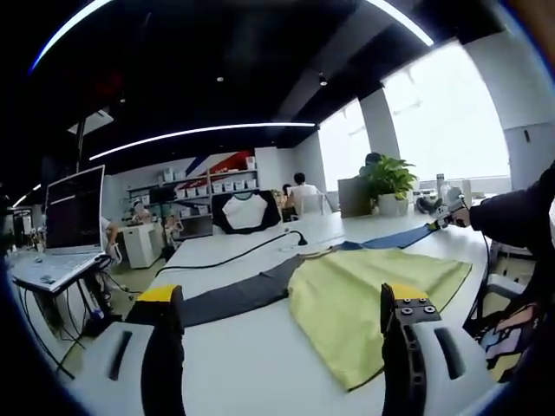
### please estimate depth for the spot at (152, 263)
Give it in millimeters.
2683 mm

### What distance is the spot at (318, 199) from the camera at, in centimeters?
307.9 cm

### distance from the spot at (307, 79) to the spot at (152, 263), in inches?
168.9 in

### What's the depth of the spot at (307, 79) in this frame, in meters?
2.439 m

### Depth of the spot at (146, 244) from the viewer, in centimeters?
264.6 cm

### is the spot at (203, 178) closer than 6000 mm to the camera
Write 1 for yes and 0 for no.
1

